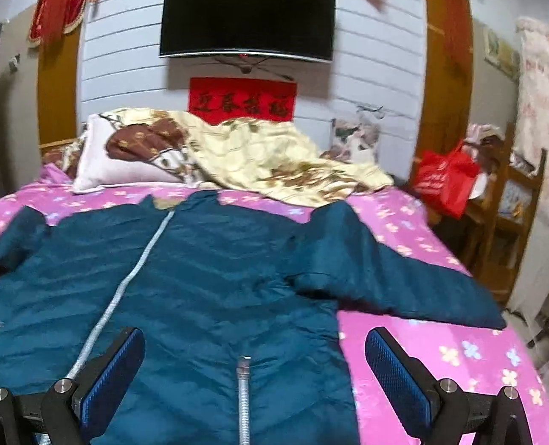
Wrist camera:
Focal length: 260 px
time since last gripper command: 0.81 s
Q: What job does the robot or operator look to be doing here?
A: It looks like handling a jacket laid out on a bed, probably to fold it.
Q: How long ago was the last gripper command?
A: The last gripper command was 0.81 s ago.
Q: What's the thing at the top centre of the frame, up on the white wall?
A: A black flat screen, likely a TV
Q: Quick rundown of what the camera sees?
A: A dark teal padded jacket is spread out on a bed with a pink flowered cover, with bunched-up bedding behind it. A black screen and a red sign with Chinese characters are on the white wall at the back, and a chair holding some items is on the right. Two black gripper fingers with blue pads show at the bottom.
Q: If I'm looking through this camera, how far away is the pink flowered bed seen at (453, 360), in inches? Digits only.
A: 10.7
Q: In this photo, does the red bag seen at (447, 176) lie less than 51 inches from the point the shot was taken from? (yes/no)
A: yes
